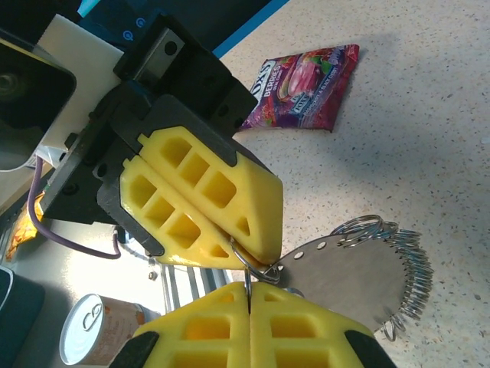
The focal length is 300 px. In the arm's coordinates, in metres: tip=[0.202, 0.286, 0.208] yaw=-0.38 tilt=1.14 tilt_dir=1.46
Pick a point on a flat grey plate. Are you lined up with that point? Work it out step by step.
Flat grey plate: at (351, 280)
Where the gripper would land if lowered vertically: (378, 356)
Gap right in the image ≈ 0.020 m, ignoring height (the point only appears left of the landing spot because of the viewpoint)
Gap up in the image ≈ 0.018 m
Image right, in the arm's axes = (cos(yaw), sin(yaw)) = (cos(-0.38), sin(-0.38)) = (0.929, -0.371)
Image up, in the arm's axes = (-sin(yaw), cos(yaw)) = (0.371, 0.929)
Move = gap right × image right + gap up × image up = 0.020 × (0.929, -0.371) + 0.018 × (0.371, 0.929) = (0.025, 0.009) m
Goal = tip + move = (0.202, 0.286) + (0.025, 0.009) = (0.227, 0.295) m
Length of the move = √(0.025² + 0.009²) = 0.027 m
Lined up (within 0.02 m)? 0.027 ≥ 0.02, so no
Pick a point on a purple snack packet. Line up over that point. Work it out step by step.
Purple snack packet: at (303, 76)
Where the gripper would land if lowered vertically: (378, 356)
Gap right in the image ≈ -0.008 m
Gap up in the image ≈ 0.316 m
Image right, in the arm's axes = (cos(yaw), sin(yaw)) = (cos(-0.38), sin(-0.38)) = (0.929, -0.371)
Image up, in the arm's axes = (-sin(yaw), cos(yaw)) = (0.371, 0.929)
Move = gap right × image right + gap up × image up = -0.008 × (0.929, -0.371) + 0.316 × (0.371, 0.929) = (0.110, 0.297) m
Goal = tip + move = (0.202, 0.286) + (0.110, 0.297) = (0.312, 0.583) m
Length of the move = √(0.110² + 0.297²) = 0.317 m
Lined up already (within 0.02 m)? 0.317 ≥ 0.02, so no
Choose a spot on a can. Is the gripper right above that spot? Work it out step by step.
Can: at (91, 337)
Where the gripper would land if lowered vertically: (378, 356)
Gap right in the image ≈ -0.276 m
Gap up in the image ≈ 0.027 m
Image right, in the arm's axes = (cos(yaw), sin(yaw)) = (cos(-0.38), sin(-0.38)) = (0.929, -0.371)
Image up, in the arm's axes = (-sin(yaw), cos(yaw)) = (0.371, 0.929)
Move = gap right × image right + gap up × image up = -0.276 × (0.929, -0.371) + 0.027 × (0.371, 0.929) = (-0.246, 0.127) m
Goal = tip + move = (0.202, 0.286) + (-0.246, 0.127) = (-0.044, 0.413) m
Length of the move = √((-0.246)² + 0.127²) = 0.277 m
Lined up (within 0.02 m)? 0.277 ≥ 0.02, so no
